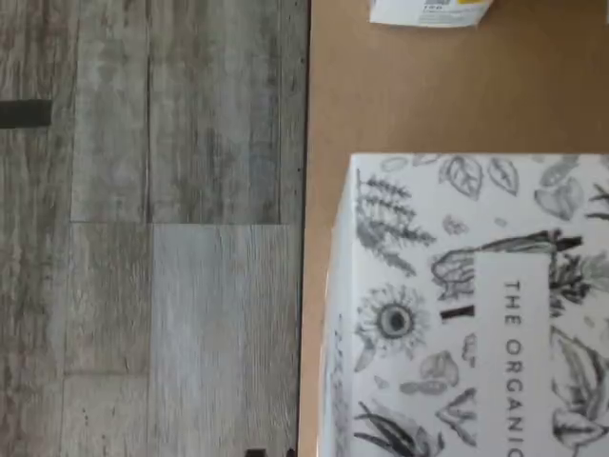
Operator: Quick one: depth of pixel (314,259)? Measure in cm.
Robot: I'd say 30.1 cm.
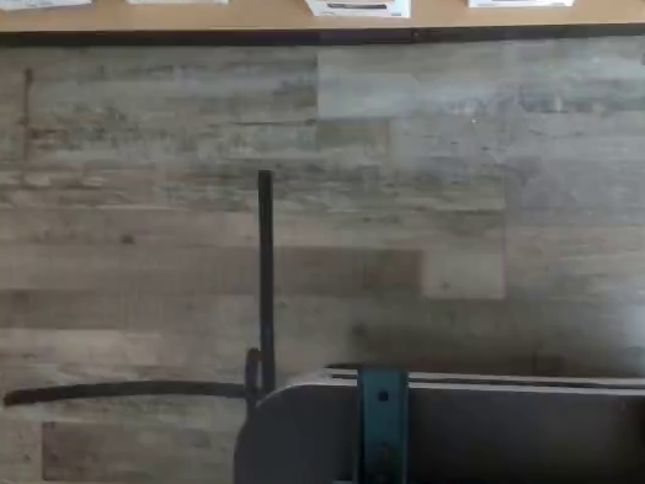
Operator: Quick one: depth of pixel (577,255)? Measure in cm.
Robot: I'd say 92.1 cm.
